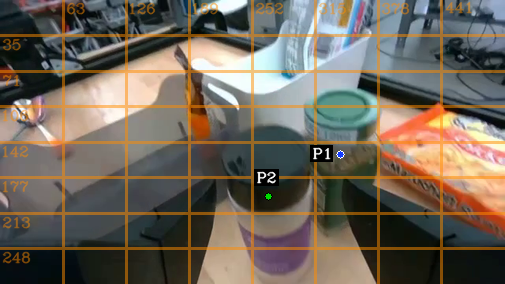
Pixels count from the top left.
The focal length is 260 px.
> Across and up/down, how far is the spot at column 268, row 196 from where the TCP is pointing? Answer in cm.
0.3 cm left, then 1.0 cm down
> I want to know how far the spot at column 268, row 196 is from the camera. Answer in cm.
12.1 cm
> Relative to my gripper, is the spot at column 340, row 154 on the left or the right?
right
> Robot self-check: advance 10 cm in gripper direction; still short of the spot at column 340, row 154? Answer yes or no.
no
